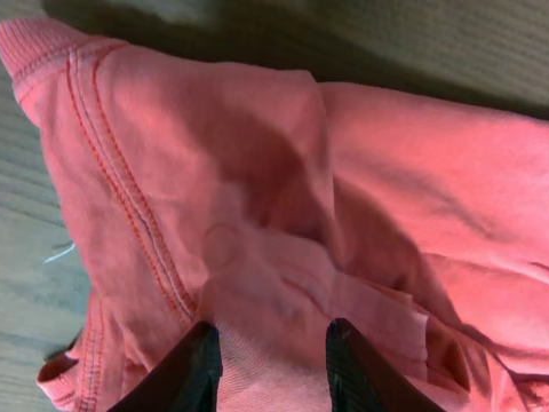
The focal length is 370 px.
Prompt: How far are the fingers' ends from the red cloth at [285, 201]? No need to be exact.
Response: 5 cm

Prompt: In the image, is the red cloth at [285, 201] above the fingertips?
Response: yes

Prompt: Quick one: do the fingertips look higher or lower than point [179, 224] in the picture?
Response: lower

